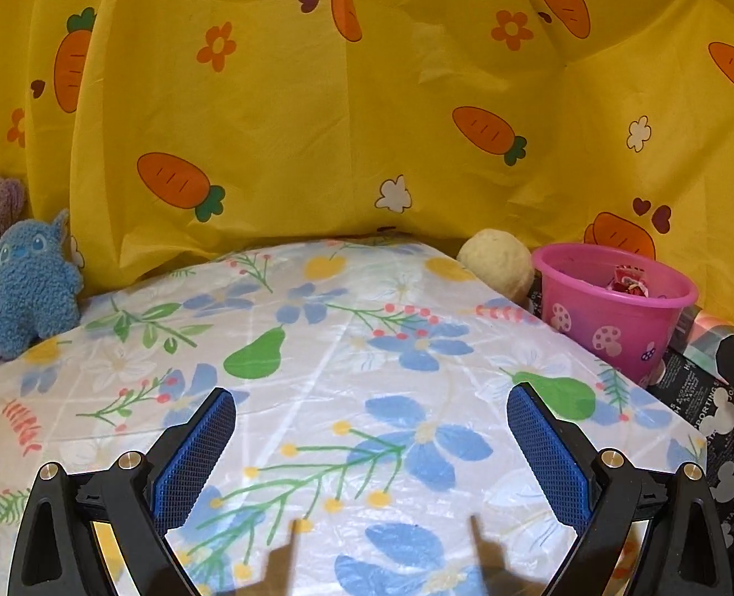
Can you tell how far the point at [145, 185] is from the camera?
Answer: 0.43 metres
How far from the camera would you say the point at [153, 385] is?
Answer: 0.28 metres
the depth at the point at [241, 278]?
Answer: 0.48 metres
is the point at [153, 246] behind the point at [332, 467] depth-wise
Answer: yes
Along the viewing direction, how far away is the point at [419, 512]?
Answer: 0.18 metres
What is the depth value of the point at [232, 189]?
Answer: 0.49 metres
